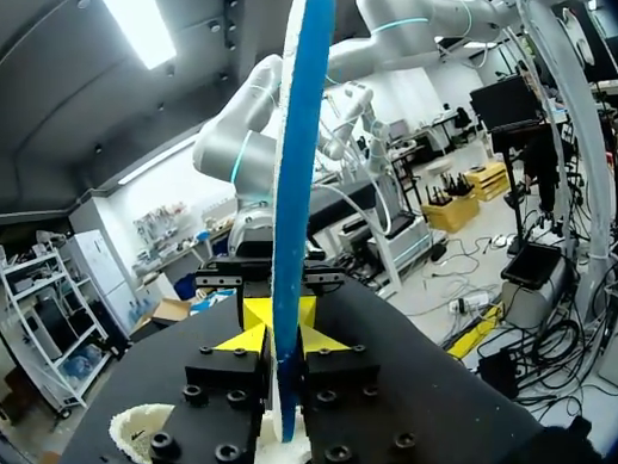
- pixel column 278, row 41 depth (m): 3.44
- pixel column 390, row 79 camera depth (m): 5.03
- depth to pixel column 172, row 291 (m): 3.29
- pixel column 209, row 84/pixel column 102, row 307 farther from lens: pixel column 209, row 84
- pixel column 415, row 336 z distance from camera (m): 0.25
- pixel column 253, row 416 depth from viewpoint (m): 0.06
